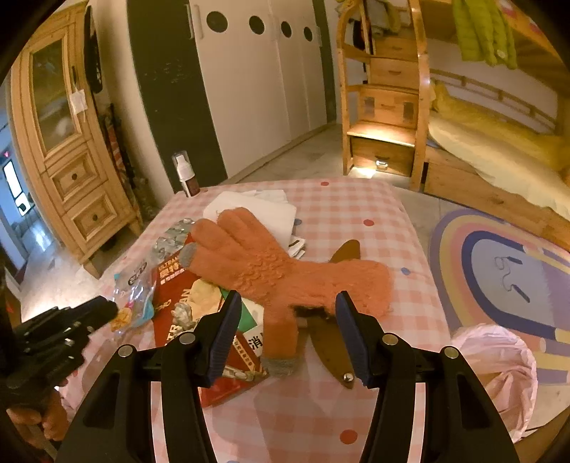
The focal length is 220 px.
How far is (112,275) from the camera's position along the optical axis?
26.7cm

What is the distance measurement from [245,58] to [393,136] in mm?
1042

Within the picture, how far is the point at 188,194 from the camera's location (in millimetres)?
399

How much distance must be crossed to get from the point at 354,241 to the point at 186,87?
114.6 cm

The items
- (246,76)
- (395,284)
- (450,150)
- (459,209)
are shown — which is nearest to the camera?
(395,284)

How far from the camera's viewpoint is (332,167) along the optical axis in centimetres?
141.3

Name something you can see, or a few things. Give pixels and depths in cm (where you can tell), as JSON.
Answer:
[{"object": "pink plastic bag", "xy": [499, 370]}, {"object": "bench", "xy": [356, 207], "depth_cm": 31.1}, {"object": "orange knitted glove", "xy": [271, 264], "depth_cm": 19.8}, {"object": "brown leather sheath", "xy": [328, 342], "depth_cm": 16.5}]

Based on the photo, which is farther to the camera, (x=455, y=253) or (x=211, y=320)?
(x=455, y=253)

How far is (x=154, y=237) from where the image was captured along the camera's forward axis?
12.74 inches

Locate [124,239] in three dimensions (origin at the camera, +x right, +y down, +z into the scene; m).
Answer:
(-1.019, -0.016, 1.094)

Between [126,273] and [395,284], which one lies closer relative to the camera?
[395,284]

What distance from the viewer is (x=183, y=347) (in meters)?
0.067

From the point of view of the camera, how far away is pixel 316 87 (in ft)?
5.842

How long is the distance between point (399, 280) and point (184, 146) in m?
1.138

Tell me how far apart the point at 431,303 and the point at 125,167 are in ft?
5.005

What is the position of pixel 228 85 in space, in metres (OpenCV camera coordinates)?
(-0.354, -0.929, 1.023)

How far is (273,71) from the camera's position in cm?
125.9

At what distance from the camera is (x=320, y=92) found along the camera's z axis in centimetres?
185.5
